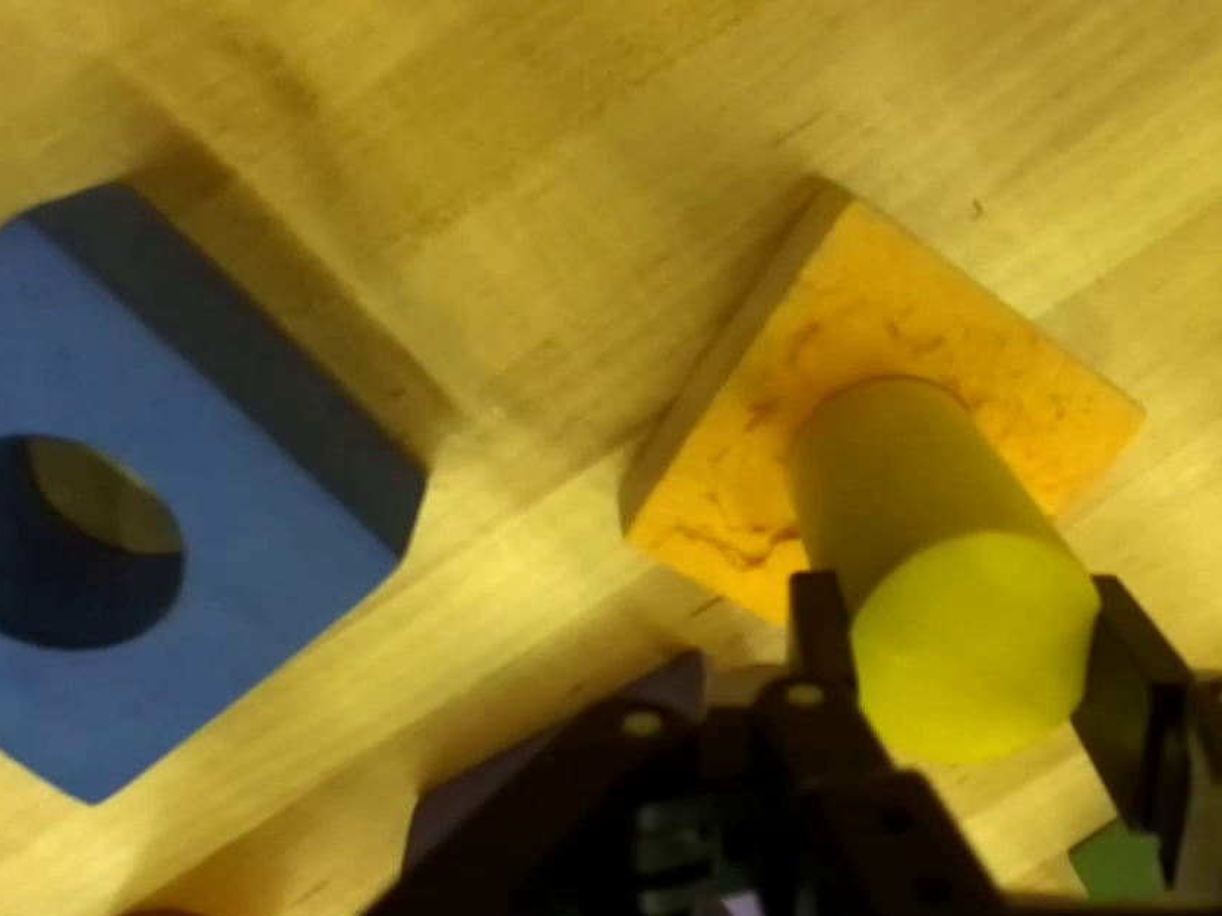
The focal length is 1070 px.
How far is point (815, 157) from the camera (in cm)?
19.6
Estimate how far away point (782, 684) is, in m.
0.128
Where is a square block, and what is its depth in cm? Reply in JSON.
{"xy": [85, 338], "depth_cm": 15.7}
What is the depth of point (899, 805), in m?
0.098
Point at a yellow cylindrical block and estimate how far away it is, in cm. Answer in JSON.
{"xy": [971, 594], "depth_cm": 14.7}
